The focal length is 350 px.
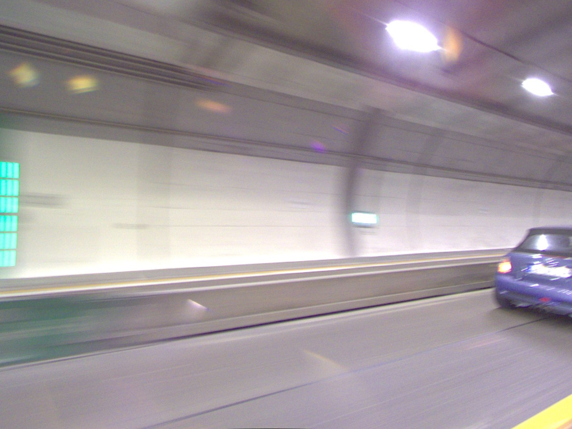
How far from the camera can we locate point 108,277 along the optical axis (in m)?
7.28

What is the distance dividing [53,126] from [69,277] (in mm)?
3127

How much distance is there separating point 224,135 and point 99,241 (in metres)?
3.99

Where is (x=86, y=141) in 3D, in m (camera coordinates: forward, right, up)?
(7.74, -4.48, 1.57)

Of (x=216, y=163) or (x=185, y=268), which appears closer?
(x=185, y=268)

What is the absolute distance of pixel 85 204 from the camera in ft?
25.9

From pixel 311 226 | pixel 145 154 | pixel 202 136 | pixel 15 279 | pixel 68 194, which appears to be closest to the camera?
pixel 15 279

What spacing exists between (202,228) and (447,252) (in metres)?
9.67

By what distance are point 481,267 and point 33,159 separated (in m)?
8.56

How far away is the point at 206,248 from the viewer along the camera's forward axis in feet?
30.6

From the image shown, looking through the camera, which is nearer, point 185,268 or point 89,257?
point 89,257

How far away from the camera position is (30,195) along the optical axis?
7.35 metres

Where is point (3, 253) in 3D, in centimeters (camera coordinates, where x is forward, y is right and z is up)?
(698, -579, -76)

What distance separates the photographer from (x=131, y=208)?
8.45 m

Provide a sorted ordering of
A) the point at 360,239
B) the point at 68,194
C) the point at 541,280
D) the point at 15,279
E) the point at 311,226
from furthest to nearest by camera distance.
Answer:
1. the point at 360,239
2. the point at 311,226
3. the point at 68,194
4. the point at 15,279
5. the point at 541,280

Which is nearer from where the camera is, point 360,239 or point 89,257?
point 89,257

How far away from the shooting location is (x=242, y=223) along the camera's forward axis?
10.0m

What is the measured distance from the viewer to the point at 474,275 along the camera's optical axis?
4.94 meters

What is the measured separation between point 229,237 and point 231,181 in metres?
1.52

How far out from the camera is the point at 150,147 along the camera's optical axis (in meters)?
8.48

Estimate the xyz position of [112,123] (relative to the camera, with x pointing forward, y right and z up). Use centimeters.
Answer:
(785, -395, 198)

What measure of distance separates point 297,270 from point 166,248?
3.37 metres

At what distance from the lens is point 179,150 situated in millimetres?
8858
